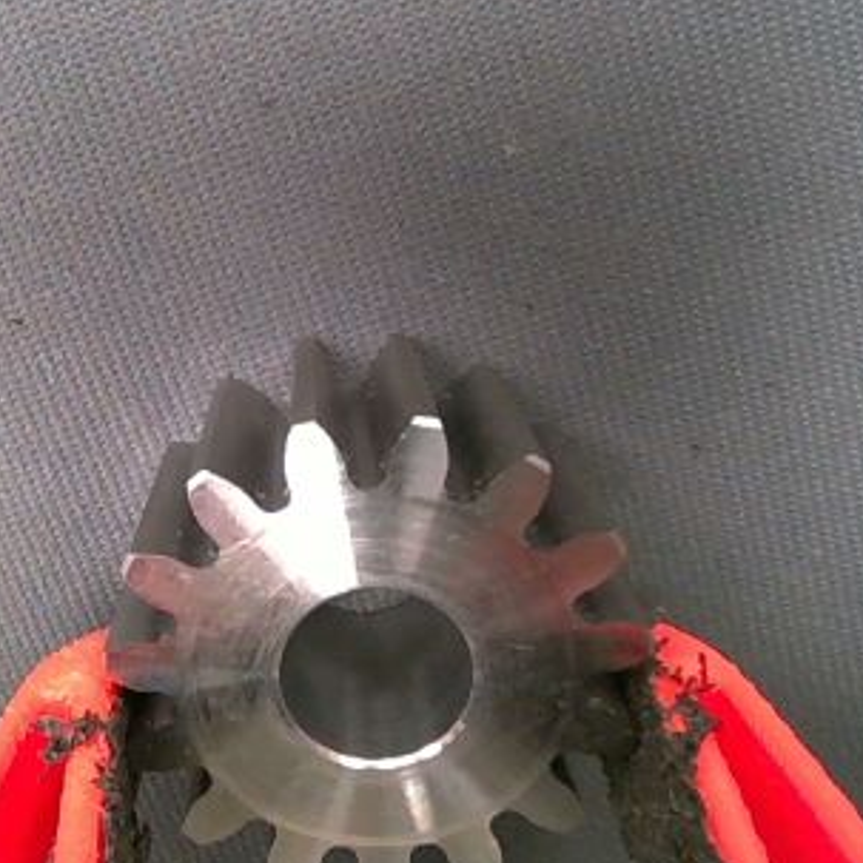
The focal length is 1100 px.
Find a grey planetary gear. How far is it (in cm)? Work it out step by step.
Position in the image: (357, 633)
Opposite edges: (142, 525), (574, 709)
Apparent size = √((574 − 142)² + (709 − 525)²) = 470 px
Physical size ≈ 3.6 cm
Depth = focal length × physical size / apparent size = 1100 × 3.6 / 470 = 8.4 cm
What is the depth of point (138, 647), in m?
0.08
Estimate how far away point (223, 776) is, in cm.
8.4
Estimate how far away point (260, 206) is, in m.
0.10
